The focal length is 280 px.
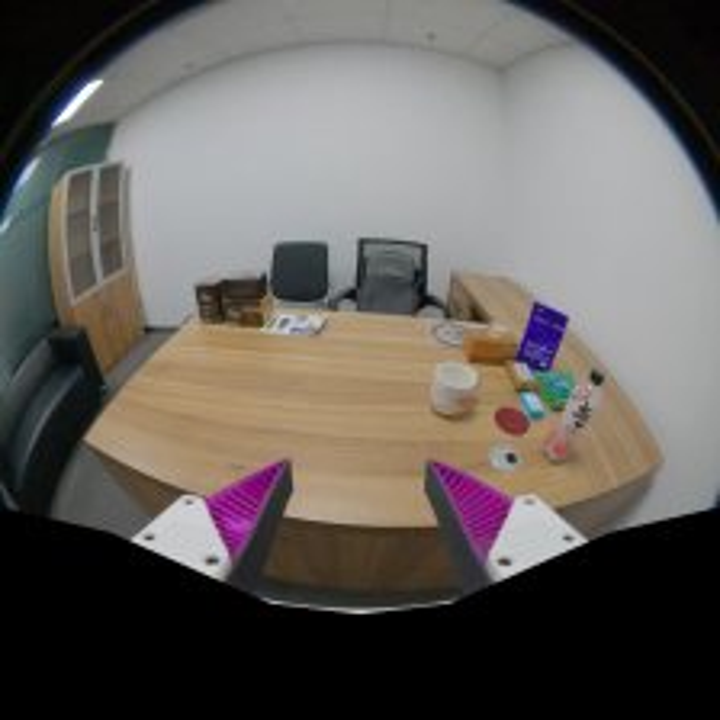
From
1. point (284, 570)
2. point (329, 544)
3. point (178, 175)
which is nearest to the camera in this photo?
point (329, 544)

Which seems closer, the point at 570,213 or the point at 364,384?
the point at 364,384

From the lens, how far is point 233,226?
1.772 metres

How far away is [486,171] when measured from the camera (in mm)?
1497

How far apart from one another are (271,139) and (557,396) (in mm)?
2162

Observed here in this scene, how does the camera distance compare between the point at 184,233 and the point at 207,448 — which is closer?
the point at 207,448

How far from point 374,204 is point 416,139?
1.905 feet

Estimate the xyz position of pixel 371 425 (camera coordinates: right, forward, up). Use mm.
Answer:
(21, 546, -132)

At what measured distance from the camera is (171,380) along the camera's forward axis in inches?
24.42

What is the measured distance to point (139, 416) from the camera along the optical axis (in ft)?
1.637

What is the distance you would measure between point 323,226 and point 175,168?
143.0cm

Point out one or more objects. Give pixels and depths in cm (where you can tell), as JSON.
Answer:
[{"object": "wooden cabinet", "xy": [98, 252]}, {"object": "red cap", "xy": [512, 422], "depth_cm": 55.2}, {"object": "white cup", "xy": [454, 384]}, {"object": "large wooden conference table", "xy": [306, 403], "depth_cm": 59.1}, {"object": "purple box", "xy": [541, 329], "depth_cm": 69.4}]

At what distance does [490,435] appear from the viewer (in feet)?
1.730

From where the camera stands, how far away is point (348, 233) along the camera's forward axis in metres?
1.807

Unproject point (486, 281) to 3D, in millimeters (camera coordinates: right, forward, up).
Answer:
(750, 1507, 462)

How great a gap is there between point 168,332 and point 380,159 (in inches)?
93.39

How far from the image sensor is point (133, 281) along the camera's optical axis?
73.96 inches

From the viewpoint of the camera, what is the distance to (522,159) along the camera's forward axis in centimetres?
123.3
